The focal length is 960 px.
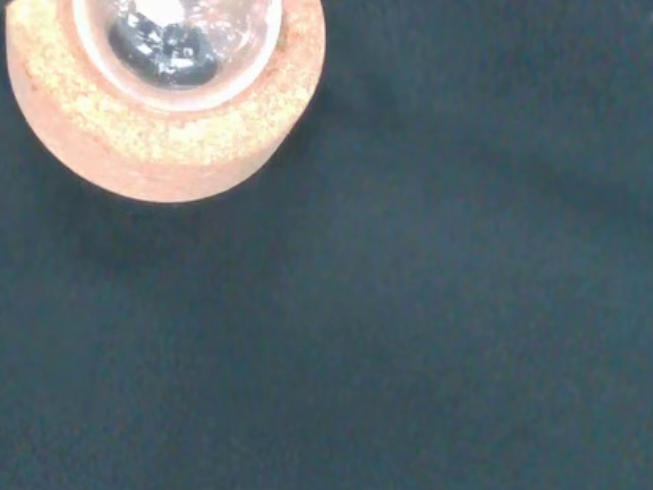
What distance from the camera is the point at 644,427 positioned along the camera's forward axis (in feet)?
0.945

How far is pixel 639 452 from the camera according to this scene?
11.24 inches

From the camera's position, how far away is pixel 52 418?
0.775 feet

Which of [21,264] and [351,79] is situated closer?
[21,264]

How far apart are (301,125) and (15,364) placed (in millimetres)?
103

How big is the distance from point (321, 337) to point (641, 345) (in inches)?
4.00

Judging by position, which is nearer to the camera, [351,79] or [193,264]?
[193,264]

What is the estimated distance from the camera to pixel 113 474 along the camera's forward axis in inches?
9.34

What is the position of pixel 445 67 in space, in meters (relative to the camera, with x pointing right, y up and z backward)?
(0.036, 0.054, -0.297)

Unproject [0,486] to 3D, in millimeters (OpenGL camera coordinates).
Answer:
(-78, -58, -229)

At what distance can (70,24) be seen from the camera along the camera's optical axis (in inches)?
9.07

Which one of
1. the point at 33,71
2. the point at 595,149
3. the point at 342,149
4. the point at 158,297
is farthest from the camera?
the point at 595,149

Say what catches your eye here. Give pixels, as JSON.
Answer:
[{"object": "clear flask", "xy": [176, 13]}]

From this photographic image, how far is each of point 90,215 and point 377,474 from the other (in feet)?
0.337

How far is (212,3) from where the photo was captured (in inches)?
8.95

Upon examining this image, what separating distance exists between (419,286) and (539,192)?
52 millimetres

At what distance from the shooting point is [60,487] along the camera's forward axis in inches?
9.16

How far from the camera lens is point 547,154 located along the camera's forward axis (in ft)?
0.988
